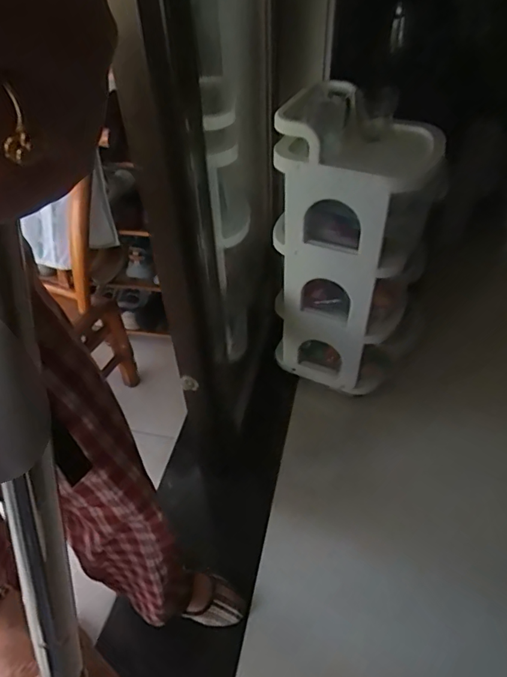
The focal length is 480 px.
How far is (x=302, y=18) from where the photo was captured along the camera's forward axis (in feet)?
3.178

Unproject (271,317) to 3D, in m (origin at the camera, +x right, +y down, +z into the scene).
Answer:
(0.049, -0.058, 1.340)

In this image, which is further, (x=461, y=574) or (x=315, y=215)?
(x=461, y=574)

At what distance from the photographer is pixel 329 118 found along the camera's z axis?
0.932 metres

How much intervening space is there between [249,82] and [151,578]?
0.995 metres

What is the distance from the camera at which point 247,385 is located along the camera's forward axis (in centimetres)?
132.1

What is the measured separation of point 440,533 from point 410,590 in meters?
0.170

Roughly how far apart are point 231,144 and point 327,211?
252 millimetres

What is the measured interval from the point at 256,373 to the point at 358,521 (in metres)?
0.463

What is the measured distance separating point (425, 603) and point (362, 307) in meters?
0.670

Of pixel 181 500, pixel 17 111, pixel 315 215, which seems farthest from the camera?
pixel 181 500

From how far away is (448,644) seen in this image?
3.238 feet

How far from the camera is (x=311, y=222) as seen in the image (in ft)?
3.303

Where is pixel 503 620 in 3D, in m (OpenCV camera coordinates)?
(0.531, 0.600, 1.020)

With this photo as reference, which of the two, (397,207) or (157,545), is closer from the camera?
(157,545)

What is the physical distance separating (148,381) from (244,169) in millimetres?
625

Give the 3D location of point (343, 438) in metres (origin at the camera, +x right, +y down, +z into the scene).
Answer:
(0.250, 0.276, 1.326)

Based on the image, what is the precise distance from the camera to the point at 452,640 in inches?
39.02

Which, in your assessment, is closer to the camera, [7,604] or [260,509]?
[7,604]

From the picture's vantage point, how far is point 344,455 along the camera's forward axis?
4.276 feet

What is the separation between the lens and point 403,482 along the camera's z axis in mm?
1275

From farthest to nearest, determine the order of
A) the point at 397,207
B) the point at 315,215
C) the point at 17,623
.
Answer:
the point at 397,207
the point at 315,215
the point at 17,623

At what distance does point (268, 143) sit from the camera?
107.1cm
